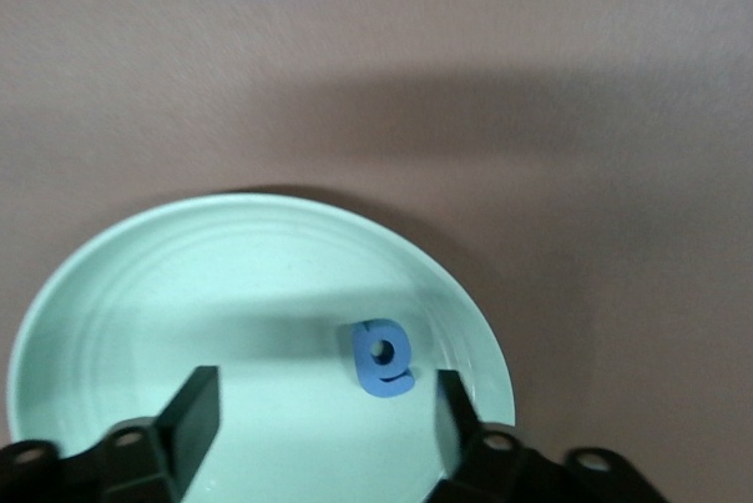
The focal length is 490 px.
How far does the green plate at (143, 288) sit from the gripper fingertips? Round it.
9cm

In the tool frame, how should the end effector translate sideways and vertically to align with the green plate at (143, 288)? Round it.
left: 8cm, up: 3cm

